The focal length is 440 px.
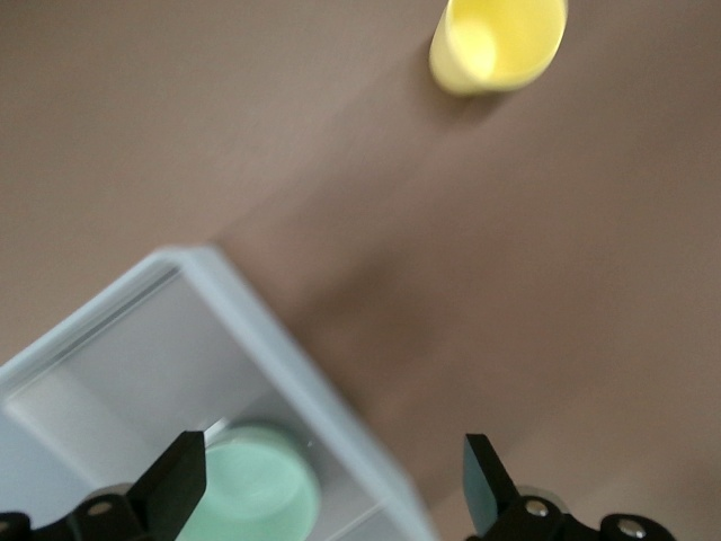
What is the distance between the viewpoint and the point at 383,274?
1.207 feet

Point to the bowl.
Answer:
(252,490)

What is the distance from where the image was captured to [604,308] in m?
0.40

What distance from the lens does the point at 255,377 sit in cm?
37.8

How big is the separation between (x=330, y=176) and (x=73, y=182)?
0.634ft

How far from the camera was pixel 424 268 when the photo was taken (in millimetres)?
370

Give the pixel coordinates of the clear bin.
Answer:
[283,338]

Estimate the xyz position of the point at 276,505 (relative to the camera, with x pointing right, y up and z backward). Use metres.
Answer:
(-0.081, -0.214, -0.404)

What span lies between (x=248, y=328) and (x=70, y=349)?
0.17 m

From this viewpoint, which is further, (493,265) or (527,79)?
(493,265)

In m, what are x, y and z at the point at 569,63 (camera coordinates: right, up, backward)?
(0.163, 0.168, -0.343)

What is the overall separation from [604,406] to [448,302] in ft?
0.64

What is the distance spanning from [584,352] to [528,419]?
83mm

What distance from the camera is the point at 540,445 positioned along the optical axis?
42.6cm

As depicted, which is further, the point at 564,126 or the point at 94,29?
the point at 564,126

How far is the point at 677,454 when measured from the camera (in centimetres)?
44.6

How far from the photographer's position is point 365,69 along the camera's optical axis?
1.079ft

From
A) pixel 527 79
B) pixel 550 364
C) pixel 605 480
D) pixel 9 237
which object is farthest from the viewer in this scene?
pixel 605 480

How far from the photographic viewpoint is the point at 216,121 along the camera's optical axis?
326mm
